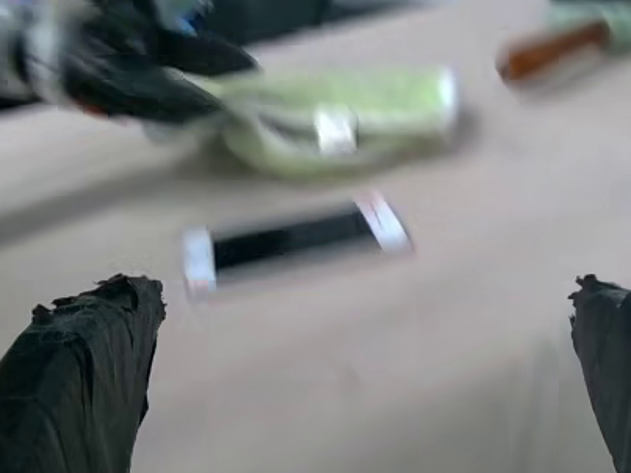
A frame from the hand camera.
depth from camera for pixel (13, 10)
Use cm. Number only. 37.1
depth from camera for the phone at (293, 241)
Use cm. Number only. 34.2
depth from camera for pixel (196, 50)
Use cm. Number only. 41.4
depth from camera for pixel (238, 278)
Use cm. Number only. 32.0
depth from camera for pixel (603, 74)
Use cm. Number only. 49.8
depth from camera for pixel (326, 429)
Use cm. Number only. 22.1
